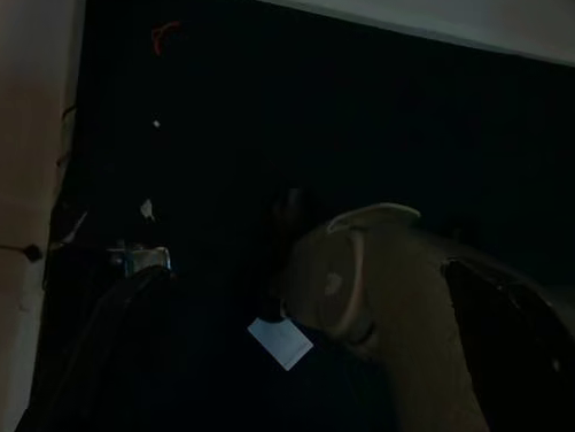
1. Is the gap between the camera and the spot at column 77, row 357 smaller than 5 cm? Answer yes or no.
no
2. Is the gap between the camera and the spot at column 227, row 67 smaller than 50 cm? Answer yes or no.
no
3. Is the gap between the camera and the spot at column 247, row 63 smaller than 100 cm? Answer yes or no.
yes
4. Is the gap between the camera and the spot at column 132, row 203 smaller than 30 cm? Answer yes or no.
no
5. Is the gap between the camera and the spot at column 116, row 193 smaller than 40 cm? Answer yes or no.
no
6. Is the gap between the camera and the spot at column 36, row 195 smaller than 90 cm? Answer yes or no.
yes
